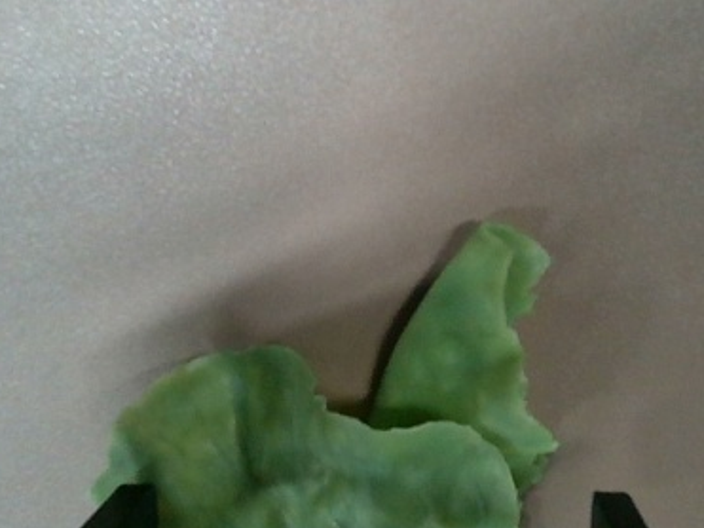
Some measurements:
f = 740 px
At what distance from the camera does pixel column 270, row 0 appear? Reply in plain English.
It's roughly 128 mm from the lens.
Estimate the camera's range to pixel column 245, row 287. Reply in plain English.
152 mm, roughly.
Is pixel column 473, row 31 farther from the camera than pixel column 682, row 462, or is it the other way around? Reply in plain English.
Probably pixel column 682, row 462.
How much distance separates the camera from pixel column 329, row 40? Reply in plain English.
Approximately 129 mm.
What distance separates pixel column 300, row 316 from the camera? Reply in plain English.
Roughly 153 mm from the viewpoint.
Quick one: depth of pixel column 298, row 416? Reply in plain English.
Maybe 148 mm.
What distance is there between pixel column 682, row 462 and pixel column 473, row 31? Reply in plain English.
roughly 106 mm
